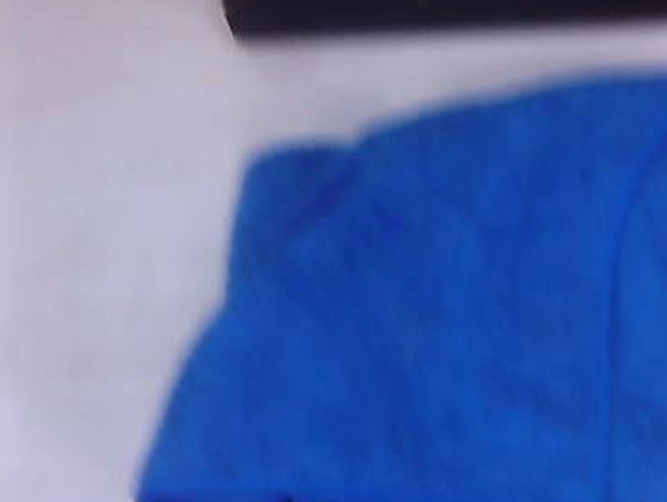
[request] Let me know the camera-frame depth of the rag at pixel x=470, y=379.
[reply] approx. 11.3 inches
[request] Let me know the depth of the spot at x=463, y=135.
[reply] approx. 11.6 inches
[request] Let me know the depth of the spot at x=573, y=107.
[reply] approx. 11.8 inches
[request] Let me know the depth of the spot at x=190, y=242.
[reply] approx. 13.3 inches
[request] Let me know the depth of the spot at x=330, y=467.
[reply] approx. 10.4 inches
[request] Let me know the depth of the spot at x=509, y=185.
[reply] approx. 11.8 inches
